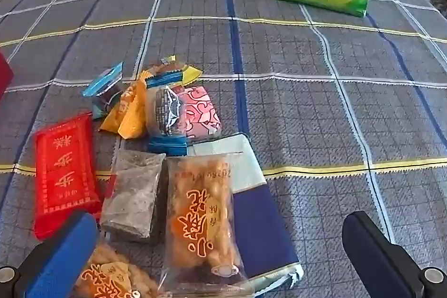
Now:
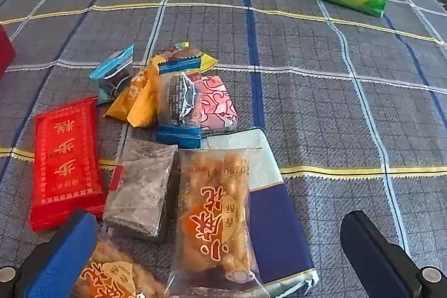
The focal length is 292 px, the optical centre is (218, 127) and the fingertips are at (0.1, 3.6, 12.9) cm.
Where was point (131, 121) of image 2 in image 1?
[121, 133]
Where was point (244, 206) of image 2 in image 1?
[226, 206]
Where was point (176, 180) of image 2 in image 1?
[164, 186]
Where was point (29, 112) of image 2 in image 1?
[29, 129]
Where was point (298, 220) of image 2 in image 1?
[282, 217]
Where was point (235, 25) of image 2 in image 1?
[219, 36]
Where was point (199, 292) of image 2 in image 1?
[189, 287]
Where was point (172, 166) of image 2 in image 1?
[161, 173]
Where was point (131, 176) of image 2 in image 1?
[123, 184]
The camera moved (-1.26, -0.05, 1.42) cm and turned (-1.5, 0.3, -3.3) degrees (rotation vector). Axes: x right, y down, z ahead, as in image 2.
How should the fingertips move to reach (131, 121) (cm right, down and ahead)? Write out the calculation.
In image 1: (121, 133)
Lens distortion: too large to triangulate
Depth ≈ 18.9 cm
Right of the camera ≈ -5.8 cm
Down from the camera ≈ -0.4 cm
From the fingertips = (right, down, depth) − fingertips = (-5.8, -0.4, 18.9) − (0.1, 3.6, 12.9) = (-5.9, -4.0, 6.0) cm
Between the fingers? no
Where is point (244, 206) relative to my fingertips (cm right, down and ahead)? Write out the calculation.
In image 1: (226, 206)
Lens distortion: small
Without the rotation = (226, 206) rotated by (1.5, -0.3, 3.3) degrees = (220, 198)
Parallax in x = 220 − 244 = -24 px
Pixels from centre = 220 − 218 = 2 px
Depth = (focal length × move right − pixels from centre × move ahead) / parallax = (292 × (-1.26) − 2 × 1.42) / (-24) = (-367.92 − 2.84) / (-24) = -370.76 / (-24) = 15.4 cm
Right of the camera ≈ 1.5 cm
Down from the camera ≈ 4.3 cm
From the fingertips = (right, down, depth) − fingertips = (1.5, 4.3, 15.4) − (0.1, 3.6, 12.9) = (1.4, 0.7, 2.5) cm
Between the fingers? no
